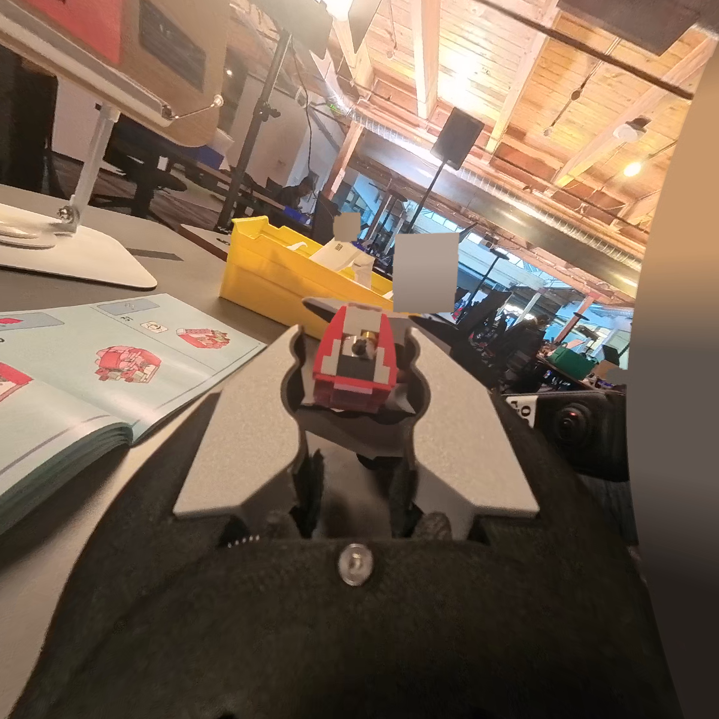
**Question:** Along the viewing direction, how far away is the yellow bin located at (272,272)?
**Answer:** 39.3 cm

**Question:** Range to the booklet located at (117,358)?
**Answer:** 20.9 cm

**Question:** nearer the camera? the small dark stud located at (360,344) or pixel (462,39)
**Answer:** The small dark stud located at (360,344)

